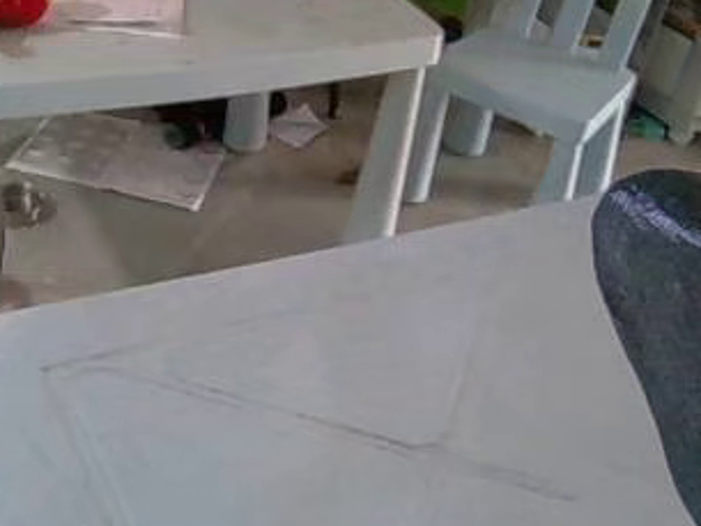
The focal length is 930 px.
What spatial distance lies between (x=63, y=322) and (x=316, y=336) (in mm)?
82

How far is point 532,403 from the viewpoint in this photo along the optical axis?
313 mm

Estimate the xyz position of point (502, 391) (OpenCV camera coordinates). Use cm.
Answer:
(4.7, 4.0, 31.4)

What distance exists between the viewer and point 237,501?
25.2 centimetres

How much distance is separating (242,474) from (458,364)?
9.1cm

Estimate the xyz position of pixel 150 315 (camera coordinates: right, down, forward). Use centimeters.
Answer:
(-6.4, 1.7, 29.7)

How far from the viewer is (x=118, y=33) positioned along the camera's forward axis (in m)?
1.042

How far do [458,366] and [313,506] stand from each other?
81mm

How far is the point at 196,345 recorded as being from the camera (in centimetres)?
29.3

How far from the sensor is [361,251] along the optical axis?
0.356 m

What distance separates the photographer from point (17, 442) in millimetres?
246

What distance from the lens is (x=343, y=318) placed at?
0.322 meters

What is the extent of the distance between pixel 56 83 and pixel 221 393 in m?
0.738

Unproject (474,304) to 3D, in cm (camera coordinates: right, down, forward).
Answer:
(4.3, 1.4, 34.7)

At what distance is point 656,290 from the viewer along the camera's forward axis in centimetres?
9.5

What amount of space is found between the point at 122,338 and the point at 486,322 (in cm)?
12.8

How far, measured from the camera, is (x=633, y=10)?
1.599m
